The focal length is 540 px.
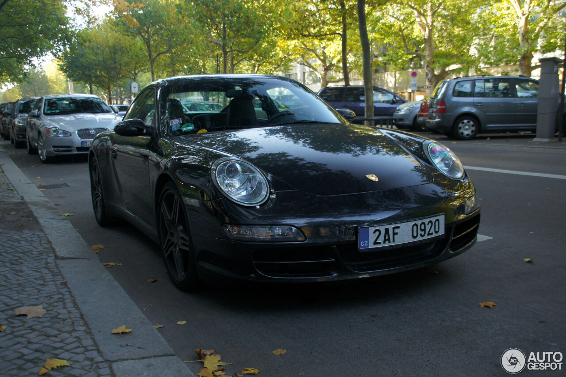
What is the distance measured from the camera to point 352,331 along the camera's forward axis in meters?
2.81

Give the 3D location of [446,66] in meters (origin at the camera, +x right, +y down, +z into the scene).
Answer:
(11.18, -8.32, 37.28)

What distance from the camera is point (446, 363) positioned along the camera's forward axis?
2418 millimetres

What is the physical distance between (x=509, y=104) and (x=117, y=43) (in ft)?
144

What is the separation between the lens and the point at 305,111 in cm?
446

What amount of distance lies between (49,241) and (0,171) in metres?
6.41

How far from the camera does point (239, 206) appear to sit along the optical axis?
293 cm

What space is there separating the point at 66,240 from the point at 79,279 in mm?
1305

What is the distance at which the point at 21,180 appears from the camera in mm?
9000

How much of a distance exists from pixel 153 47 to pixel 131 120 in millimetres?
40926

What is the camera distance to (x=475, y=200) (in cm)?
343

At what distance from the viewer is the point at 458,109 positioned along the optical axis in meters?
15.3

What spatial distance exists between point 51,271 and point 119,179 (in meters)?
1.15

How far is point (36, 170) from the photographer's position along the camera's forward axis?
445 inches

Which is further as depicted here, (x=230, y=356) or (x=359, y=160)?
(x=359, y=160)

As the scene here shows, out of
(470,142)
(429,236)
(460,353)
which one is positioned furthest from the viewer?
(470,142)

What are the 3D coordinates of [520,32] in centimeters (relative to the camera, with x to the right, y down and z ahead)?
(1133, -746, 2595)

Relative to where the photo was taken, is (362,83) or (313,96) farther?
(362,83)

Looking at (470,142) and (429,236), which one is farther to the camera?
(470,142)

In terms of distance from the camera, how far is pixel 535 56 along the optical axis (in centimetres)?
3488

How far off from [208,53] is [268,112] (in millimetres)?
43466

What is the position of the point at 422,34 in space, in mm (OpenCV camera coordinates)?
(9163, -10075, 35656)

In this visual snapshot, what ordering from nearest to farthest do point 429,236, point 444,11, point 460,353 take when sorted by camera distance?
point 460,353 < point 429,236 < point 444,11
